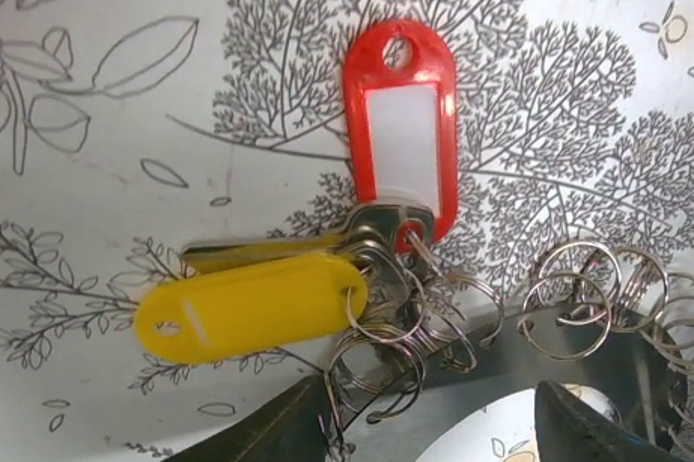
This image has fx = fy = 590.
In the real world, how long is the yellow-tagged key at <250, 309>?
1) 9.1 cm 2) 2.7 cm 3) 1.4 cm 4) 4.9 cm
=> 4
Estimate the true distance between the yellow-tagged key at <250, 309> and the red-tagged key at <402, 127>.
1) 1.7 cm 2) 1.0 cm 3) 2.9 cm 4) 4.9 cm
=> 4
